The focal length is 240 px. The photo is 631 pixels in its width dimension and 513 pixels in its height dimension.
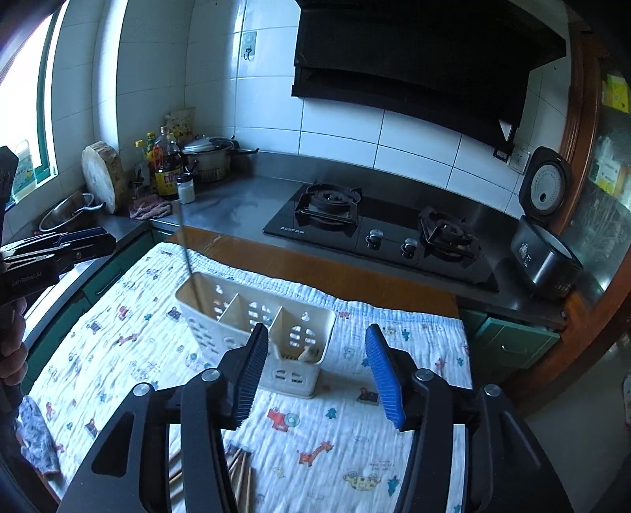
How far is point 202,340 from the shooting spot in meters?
0.302

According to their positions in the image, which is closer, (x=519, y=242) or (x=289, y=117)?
(x=519, y=242)

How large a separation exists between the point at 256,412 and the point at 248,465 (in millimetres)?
82

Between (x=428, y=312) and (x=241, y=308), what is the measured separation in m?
0.389

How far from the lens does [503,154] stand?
0.697 metres

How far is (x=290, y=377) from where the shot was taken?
0.929ft

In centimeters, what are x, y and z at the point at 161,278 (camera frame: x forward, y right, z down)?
(47.1, -34.7, 2.2)

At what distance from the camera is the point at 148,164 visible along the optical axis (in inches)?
29.92

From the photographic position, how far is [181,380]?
0.307m

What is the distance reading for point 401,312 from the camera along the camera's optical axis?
1.540ft

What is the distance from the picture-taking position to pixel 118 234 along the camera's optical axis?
24.01 inches

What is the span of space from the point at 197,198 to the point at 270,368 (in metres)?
0.781

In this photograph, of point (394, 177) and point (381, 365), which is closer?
point (381, 365)

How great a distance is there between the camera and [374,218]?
823 mm

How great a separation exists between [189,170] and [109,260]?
1.357 ft

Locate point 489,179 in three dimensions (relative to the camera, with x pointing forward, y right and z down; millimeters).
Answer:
(788, 746, -382)

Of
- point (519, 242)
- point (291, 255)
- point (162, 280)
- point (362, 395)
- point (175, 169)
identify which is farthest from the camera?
point (175, 169)
